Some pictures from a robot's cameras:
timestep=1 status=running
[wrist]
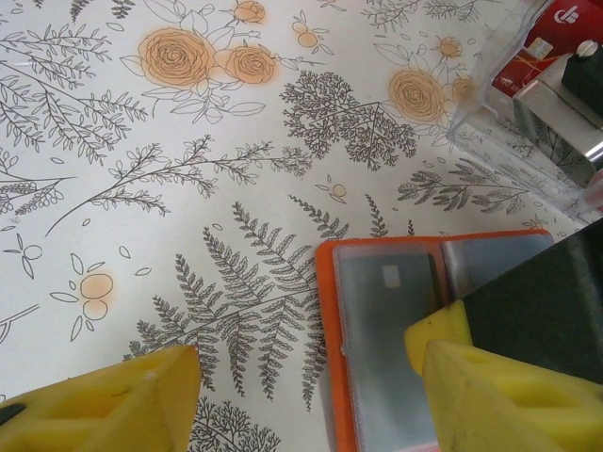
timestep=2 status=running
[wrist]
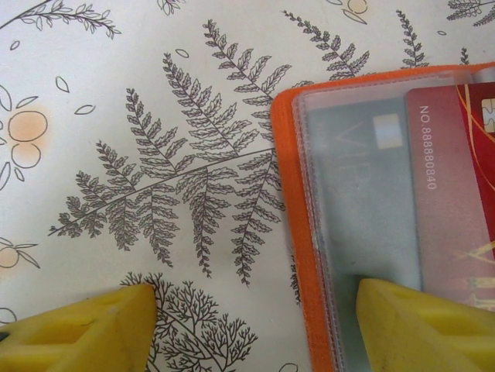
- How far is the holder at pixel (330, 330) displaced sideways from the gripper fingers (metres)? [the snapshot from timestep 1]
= right 0.010
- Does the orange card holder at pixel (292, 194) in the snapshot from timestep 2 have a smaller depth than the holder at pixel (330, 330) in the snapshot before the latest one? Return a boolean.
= true
